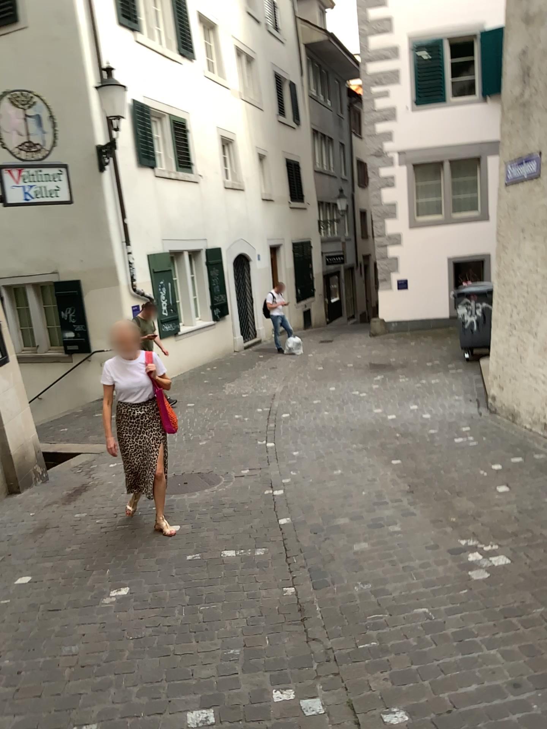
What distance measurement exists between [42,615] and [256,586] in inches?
46.4

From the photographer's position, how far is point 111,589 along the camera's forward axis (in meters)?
3.58

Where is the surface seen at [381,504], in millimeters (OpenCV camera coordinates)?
(812, 1074, 4609)

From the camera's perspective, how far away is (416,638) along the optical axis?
2762mm

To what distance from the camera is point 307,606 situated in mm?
3189

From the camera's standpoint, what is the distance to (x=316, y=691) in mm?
2469

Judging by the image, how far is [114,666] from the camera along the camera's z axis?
2758mm

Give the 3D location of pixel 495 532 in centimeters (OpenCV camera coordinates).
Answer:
(138, 106, 380)

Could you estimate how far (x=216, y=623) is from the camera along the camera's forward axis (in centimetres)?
308

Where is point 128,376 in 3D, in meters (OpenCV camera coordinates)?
(-1.08, 0.10, 4.48)

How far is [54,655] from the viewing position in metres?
2.90

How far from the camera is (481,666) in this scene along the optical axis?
2488 millimetres

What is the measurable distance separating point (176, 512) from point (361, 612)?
7.14ft

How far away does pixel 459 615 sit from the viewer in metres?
2.90
